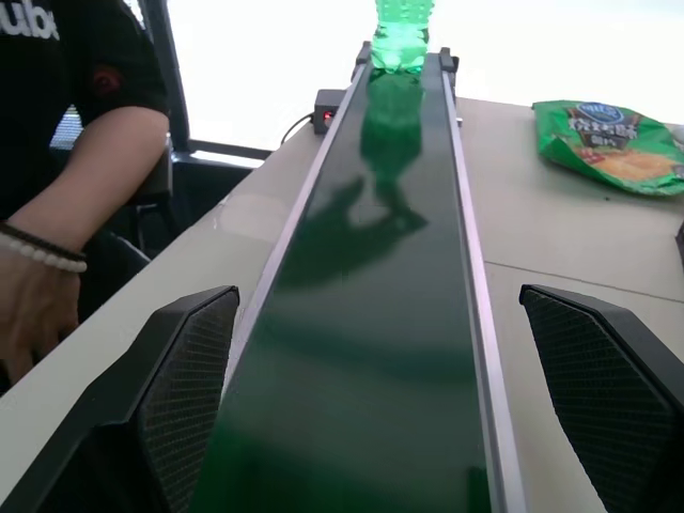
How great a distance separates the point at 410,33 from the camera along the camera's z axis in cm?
39.5

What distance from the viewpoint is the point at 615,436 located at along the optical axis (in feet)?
0.223

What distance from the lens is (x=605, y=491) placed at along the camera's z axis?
70 mm

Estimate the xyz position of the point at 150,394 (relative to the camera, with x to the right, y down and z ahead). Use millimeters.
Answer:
(-27, 19, 60)

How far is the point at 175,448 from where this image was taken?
6.6 centimetres

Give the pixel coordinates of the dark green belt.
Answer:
(374, 320)

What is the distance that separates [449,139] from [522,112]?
0.284 m

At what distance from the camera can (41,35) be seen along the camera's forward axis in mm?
396

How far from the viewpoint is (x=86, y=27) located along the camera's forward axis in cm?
42.5

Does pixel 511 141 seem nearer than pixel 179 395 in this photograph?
No

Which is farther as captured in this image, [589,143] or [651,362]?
[589,143]

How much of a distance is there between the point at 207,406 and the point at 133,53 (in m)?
0.503

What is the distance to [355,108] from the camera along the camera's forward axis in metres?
0.361

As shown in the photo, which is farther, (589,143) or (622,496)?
(589,143)

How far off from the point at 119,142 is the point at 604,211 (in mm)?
475

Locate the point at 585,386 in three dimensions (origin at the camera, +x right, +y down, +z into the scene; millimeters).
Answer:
(44, 23, 77)

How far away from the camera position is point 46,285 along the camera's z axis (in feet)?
1.168

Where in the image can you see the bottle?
(404,33)

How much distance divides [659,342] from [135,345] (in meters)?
0.086
